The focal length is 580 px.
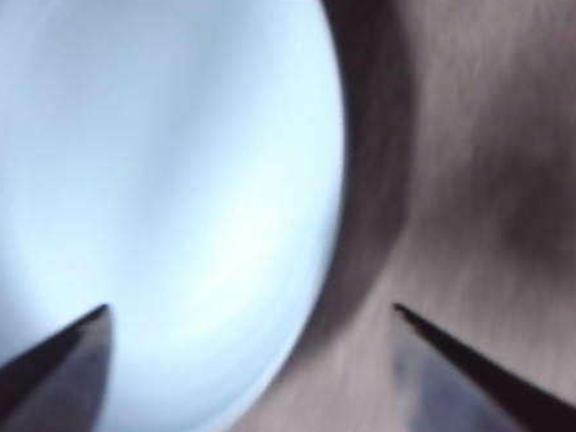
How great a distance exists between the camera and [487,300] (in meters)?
0.162

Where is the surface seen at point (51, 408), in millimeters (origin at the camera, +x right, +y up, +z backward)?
(-39, -32, -95)

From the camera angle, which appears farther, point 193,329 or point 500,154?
point 193,329

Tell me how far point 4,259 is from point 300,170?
15.3cm

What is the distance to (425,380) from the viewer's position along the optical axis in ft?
0.370

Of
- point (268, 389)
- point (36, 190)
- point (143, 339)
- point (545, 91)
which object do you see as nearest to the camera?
point (545, 91)

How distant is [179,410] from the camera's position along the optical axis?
201 millimetres

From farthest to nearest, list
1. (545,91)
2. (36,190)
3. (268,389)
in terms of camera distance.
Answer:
(36,190) → (268,389) → (545,91)

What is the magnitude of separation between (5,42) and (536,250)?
230 millimetres

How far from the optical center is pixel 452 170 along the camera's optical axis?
0.547 feet

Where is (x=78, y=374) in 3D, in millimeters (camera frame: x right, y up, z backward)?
(-38, -29, -105)

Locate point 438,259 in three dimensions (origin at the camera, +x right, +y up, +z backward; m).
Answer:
(0.042, -0.012, -0.169)

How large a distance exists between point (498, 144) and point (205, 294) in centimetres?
10.9

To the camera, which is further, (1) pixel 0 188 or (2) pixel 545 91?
(1) pixel 0 188

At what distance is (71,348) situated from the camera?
0.103 m

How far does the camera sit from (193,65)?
0.209 m

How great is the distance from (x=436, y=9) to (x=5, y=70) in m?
0.192

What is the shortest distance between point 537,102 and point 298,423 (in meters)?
0.121

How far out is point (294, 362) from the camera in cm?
19.4

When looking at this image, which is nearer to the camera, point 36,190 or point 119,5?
point 119,5

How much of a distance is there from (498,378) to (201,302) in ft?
0.416

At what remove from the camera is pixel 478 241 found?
163mm

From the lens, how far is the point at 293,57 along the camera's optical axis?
0.185m
